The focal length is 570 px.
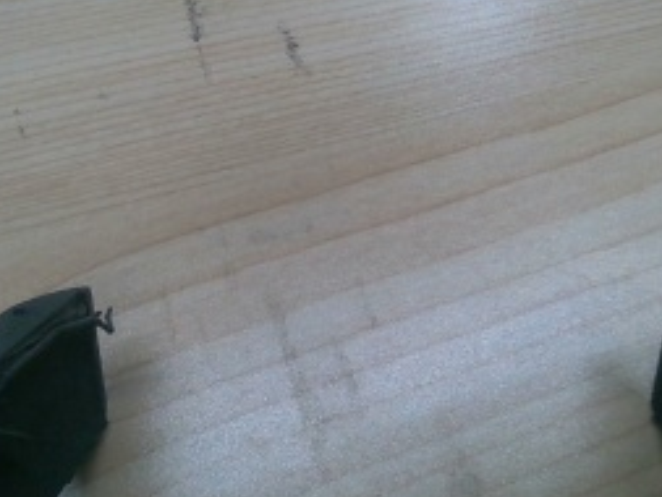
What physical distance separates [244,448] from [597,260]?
0.075m

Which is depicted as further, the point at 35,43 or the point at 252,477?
the point at 35,43

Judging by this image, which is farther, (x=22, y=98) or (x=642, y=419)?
(x=22, y=98)

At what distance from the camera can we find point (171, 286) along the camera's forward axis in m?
0.106

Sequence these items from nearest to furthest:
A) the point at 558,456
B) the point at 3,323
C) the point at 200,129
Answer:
the point at 3,323, the point at 558,456, the point at 200,129

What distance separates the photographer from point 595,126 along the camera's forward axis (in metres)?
0.126

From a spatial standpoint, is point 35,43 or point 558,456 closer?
point 558,456

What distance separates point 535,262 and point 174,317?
69 millimetres

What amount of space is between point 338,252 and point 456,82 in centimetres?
5.2

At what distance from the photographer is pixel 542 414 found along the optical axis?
9.6 centimetres

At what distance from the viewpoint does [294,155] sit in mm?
121

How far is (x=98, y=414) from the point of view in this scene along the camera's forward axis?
9.0 centimetres

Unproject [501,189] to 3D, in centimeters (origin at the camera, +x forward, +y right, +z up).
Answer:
(11.8, 3.5, 1.2)

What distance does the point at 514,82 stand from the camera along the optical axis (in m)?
0.132

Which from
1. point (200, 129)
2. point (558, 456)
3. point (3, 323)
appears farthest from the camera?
point (200, 129)

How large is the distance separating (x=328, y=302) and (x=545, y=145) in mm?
59

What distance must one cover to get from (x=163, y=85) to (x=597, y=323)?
0.341ft

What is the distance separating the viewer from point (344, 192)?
0.383 feet

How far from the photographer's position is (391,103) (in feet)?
0.421

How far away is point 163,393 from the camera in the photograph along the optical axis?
9.7 cm

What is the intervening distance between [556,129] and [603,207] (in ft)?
0.069

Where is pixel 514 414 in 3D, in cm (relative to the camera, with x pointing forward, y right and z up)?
(9.6, 3.1, -2.8)

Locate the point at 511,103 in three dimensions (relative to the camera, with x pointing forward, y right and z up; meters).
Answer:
(0.129, 0.040, 0.032)
